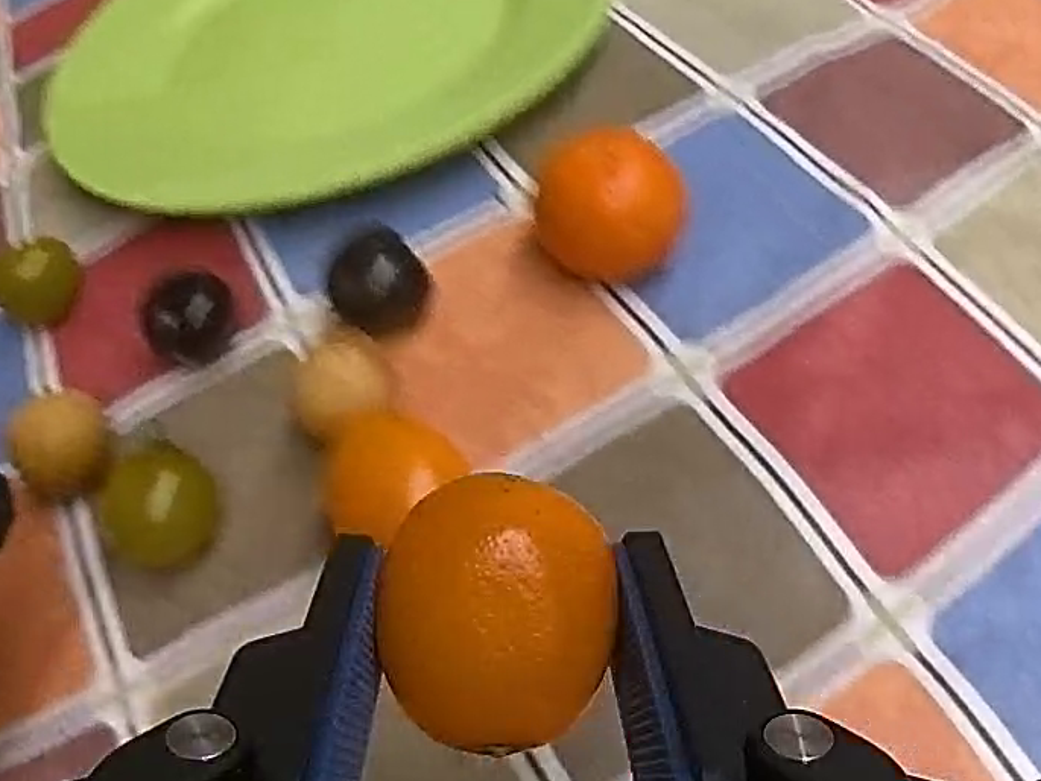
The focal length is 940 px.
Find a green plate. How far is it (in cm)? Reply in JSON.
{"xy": [359, 31], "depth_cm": 33.9}
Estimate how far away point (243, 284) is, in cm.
26.7
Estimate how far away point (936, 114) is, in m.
0.267
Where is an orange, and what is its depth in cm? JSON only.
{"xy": [502, 573], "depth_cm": 10.1}
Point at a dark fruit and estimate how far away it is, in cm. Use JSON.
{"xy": [376, 278], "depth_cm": 23.3}
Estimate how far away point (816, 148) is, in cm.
26.6
